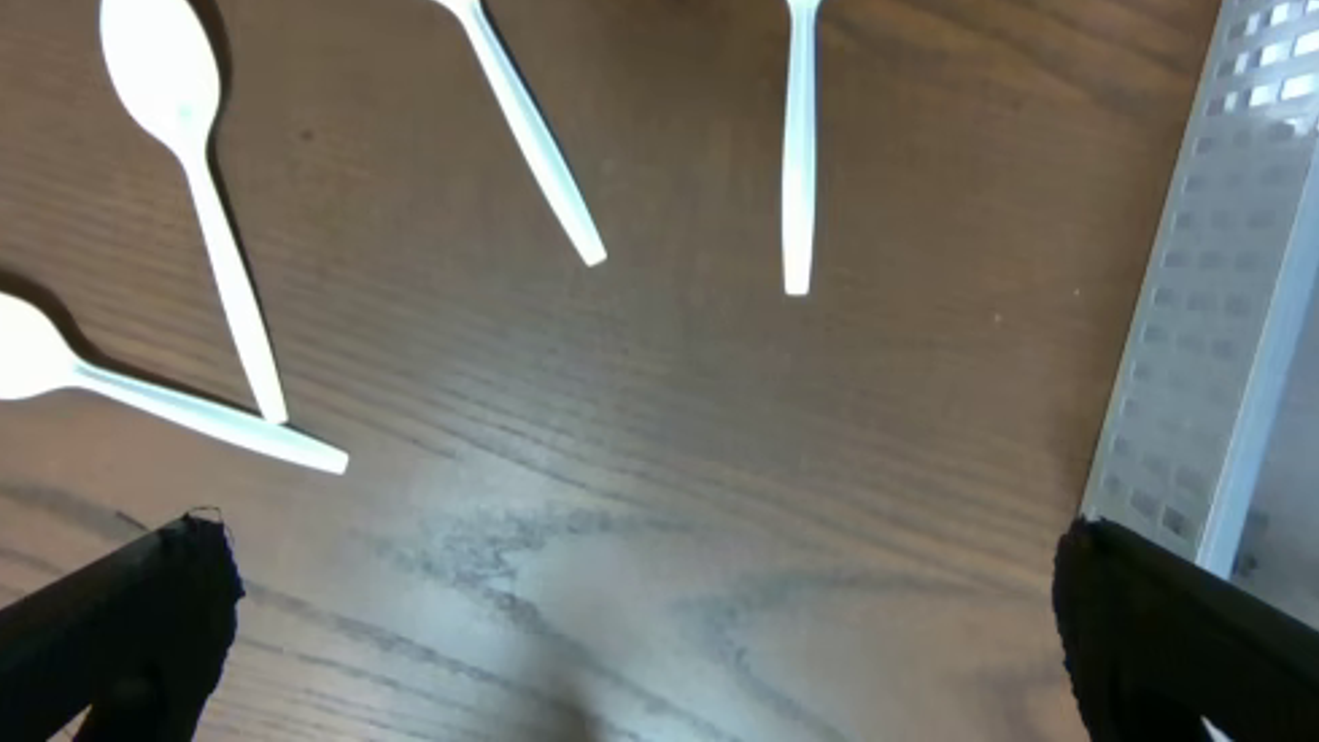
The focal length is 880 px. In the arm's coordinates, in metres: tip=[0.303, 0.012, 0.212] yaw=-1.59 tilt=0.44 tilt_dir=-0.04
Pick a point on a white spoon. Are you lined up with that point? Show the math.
White spoon: pixel (157, 52)
Spot straight below the gripper: (627, 342)
Gap right in the image ≈ -0.166 m
Gap up in the image ≈ 0.101 m
Image right, in the arm's axes = (cos(yaw), sin(yaw)) = (cos(-1.59), sin(-1.59)) = (-0.019, -1.000)
Image up, in the arm's axes = (-sin(yaw), cos(yaw)) = (1.000, -0.019)
Move = gap right × image right + gap up × image up = -0.166 × (-0.019, -1.000) + 0.101 × (1.000, -0.019) = (0.104, 0.164) m
New position = tip + move = (0.303, 0.012) + (0.104, 0.164) = (0.407, 0.176) m
Length of the move = √(0.104² + 0.164²) = 0.194 m
Lined up (within 0.02 m)? 0.194 ≥ 0.02, so no
